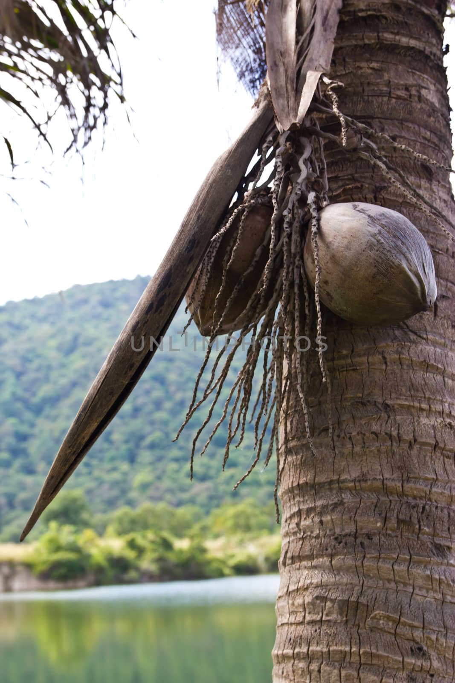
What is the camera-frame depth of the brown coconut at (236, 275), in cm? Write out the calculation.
Opposite edges: (260, 202), (219, 334)
Actual size across the line of sight ≈ 29.4 cm
Size in pixels = √((260 - 219)² + (334 - 202)²) = 138 px
Focal length ≈ 640 px
Distance = focal length × actual size / size in pixels = 640 × 29.4 / 138 = 136.3 cm
